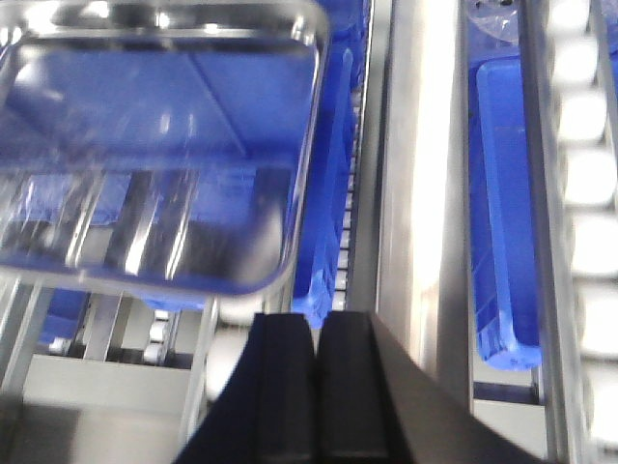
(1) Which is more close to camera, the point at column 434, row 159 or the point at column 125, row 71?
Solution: the point at column 434, row 159
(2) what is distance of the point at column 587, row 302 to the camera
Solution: about 220 millimetres
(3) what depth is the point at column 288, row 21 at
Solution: about 293 millimetres
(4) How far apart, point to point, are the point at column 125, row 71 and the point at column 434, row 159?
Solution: about 211 millimetres
